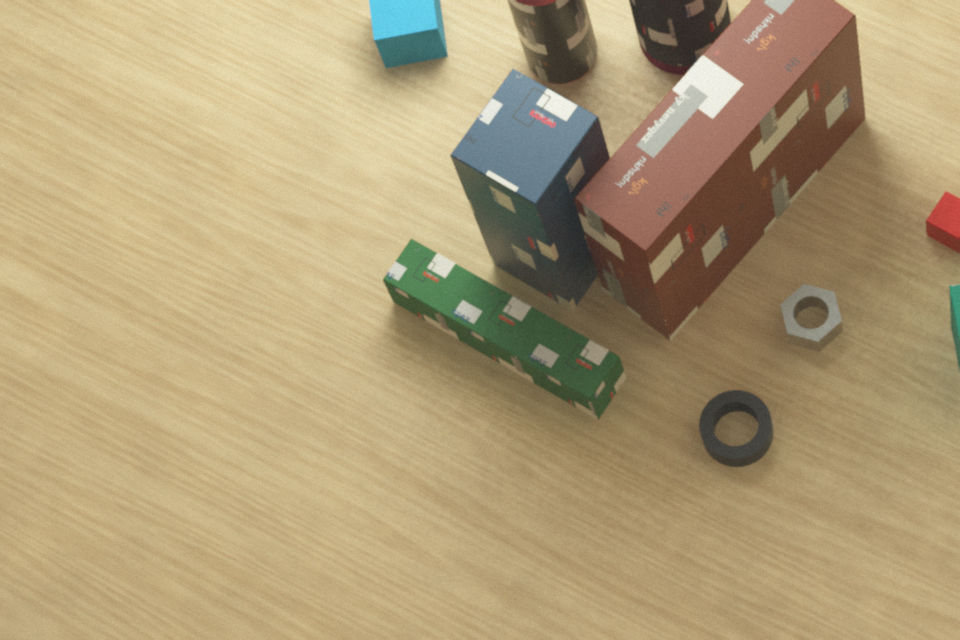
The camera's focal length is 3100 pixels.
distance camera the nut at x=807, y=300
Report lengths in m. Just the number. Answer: 2.17
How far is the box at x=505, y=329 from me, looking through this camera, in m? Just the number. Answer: 2.16
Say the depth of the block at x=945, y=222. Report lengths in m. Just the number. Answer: 2.16
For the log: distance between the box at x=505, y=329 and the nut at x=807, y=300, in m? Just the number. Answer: 0.21
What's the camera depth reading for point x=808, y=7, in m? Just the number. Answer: 2.08
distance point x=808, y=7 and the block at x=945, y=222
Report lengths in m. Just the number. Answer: 0.19
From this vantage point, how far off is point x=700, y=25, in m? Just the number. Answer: 2.19
